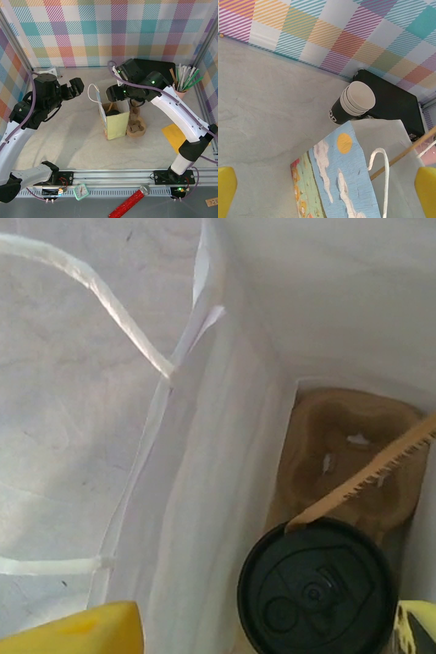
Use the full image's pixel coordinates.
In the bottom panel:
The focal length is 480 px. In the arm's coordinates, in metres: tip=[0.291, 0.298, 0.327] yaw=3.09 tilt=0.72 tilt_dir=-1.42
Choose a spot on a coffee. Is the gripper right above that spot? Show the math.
Coffee: pixel (318, 599)
Where the gripper would land: (324, 588)
Gap right in the picture ≈ -0.004 m
Gap up in the picture ≈ -0.005 m
Picture right, in the arm's axes = (cos(yaw), sin(yaw)) = (cos(3.09), sin(3.09)) = (-0.999, 0.052)
Picture up, in the arm's axes = (-sin(yaw), cos(yaw)) = (-0.052, -0.999)
Move = gap right × picture right + gap up × picture up = -0.004 × (-0.999, 0.052) + (-0.005) × (-0.052, -0.999) = (0.004, 0.005) m
New position = tip + move = (0.291, 0.298) + (0.004, 0.005) = (0.295, 0.303) m
Distance to move = √(0.004² + 0.005²) = 0.006 m
Lined up (within 0.02 m)? 0.006 < 0.02, so yes
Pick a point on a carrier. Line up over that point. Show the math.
Carrier: pixel (350, 455)
Where the gripper would land: (324, 588)
Gap right in the picture ≈ 0.018 m
Gap up in the picture ≈ 0.102 m
Picture right, in the arm's axes = (cos(yaw), sin(yaw)) = (cos(3.09), sin(3.09)) = (-0.999, 0.052)
Picture up, in the arm's axes = (-sin(yaw), cos(yaw)) = (-0.052, -0.999)
Move = gap right × picture right + gap up × picture up = 0.018 × (-0.999, 0.052) + 0.102 × (-0.052, -0.999) = (-0.023, -0.101) m
New position = tip + move = (0.291, 0.298) + (-0.023, -0.101) = (0.268, 0.197) m
Distance to move = √((-0.023)² + (-0.101)²) = 0.104 m
Lined up to begin with (within 0.02 m)? 0.104 ≥ 0.02, so no
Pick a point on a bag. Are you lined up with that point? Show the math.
Bag: pixel (362, 285)
Where the gripper would land: (324, 588)
Gap right in the picture ≈ 0.027 m
Gap up in the picture ≈ 0.128 m
Picture right, in the arm's axes = (cos(yaw), sin(yaw)) = (cos(3.09), sin(3.09)) = (-0.999, 0.052)
Picture up, in the arm's axes = (-sin(yaw), cos(yaw)) = (-0.052, -0.999)
Move = gap right × picture right + gap up × picture up = 0.027 × (-0.999, 0.052) + 0.128 × (-0.052, -0.999) = (-0.034, -0.126) m
New position = tip + move = (0.291, 0.298) + (-0.034, -0.126) = (0.257, 0.172) m
Distance to move = √((-0.034)² + (-0.126)²) = 0.131 m
Lined up (within 0.02 m)? 0.131 ≥ 0.02, so no
